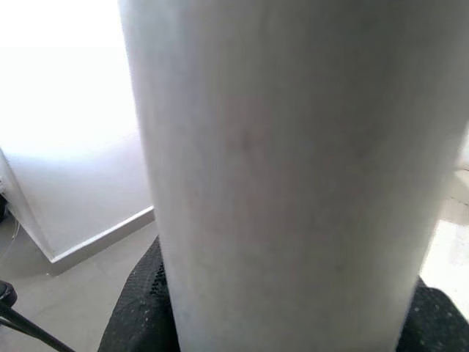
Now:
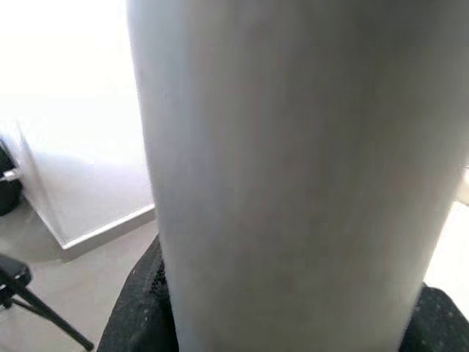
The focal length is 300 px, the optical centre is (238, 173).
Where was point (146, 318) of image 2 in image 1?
on the gripper
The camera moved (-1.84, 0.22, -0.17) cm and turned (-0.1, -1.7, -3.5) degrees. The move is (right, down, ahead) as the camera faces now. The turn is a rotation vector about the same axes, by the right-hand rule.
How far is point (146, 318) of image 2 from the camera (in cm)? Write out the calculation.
Match in image 1: it moves with the camera, so can't triangulate
Estimated depth ≈ 6.2 cm
